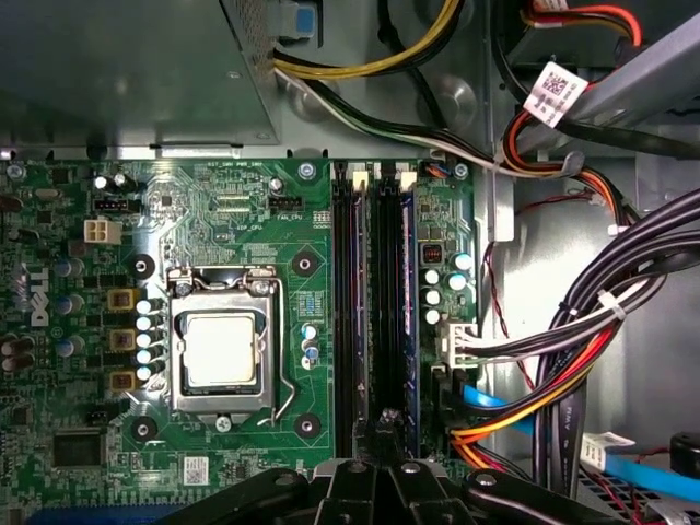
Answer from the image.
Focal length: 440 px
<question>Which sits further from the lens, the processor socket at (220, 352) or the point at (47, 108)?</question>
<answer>The processor socket at (220, 352).</answer>
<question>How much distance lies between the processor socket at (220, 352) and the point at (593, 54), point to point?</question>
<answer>22.0 centimeters.</answer>
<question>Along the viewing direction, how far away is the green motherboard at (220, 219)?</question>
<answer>20.0 centimeters.</answer>
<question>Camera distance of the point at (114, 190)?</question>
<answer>19.4 centimeters.</answer>
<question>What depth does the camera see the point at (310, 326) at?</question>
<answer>20.1 centimeters.</answer>
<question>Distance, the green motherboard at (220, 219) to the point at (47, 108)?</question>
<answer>7.6 centimeters.</answer>
